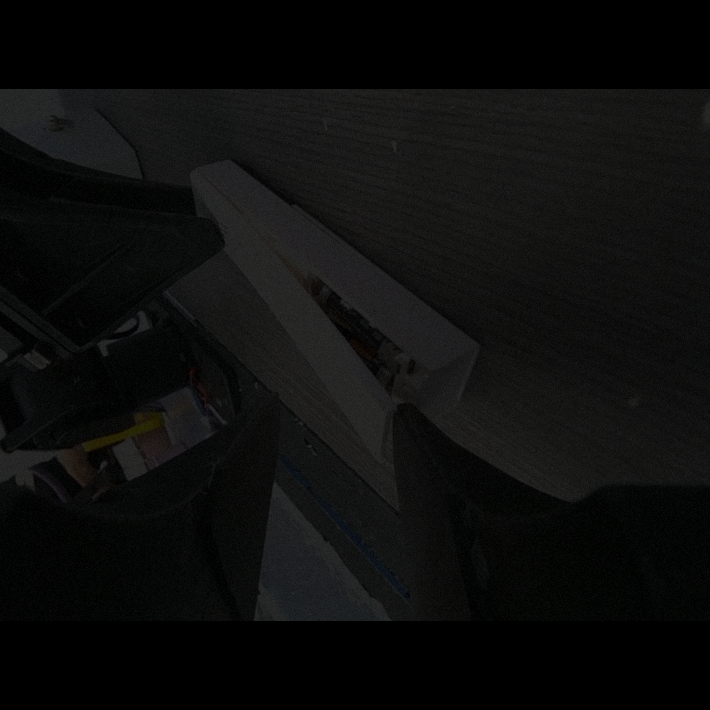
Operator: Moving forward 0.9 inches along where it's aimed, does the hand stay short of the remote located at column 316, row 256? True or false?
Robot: true
